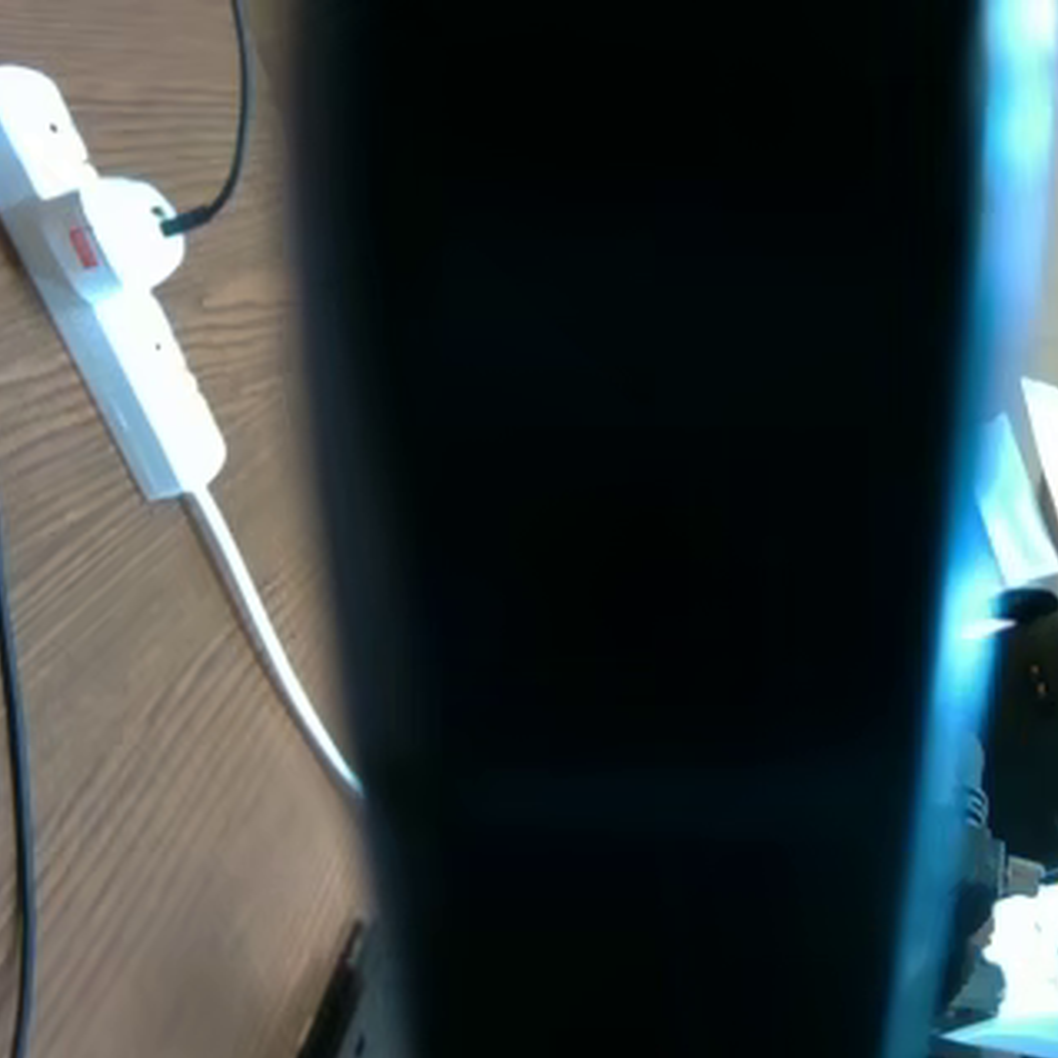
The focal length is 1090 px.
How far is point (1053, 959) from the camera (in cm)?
35.4
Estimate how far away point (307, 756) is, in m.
0.644
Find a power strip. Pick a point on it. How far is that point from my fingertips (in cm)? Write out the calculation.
Where the fingertips would meet: pixel (647, 983), depth ≈ 9.5 cm
Power strip: pixel (8, 114), depth ≈ 47.4 cm
Forward = object depth - fingertip depth = 47.4 - 9.5 = 37.9 cm
Right of the fingertips ≈ -28.7 cm
Down from the fingertips ≈ -24.9 cm
Total distance = √(forward² + right² + down²) = √(37.9² + (-28.7)² + (-24.9)²) = 53.7 cm
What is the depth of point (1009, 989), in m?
0.345
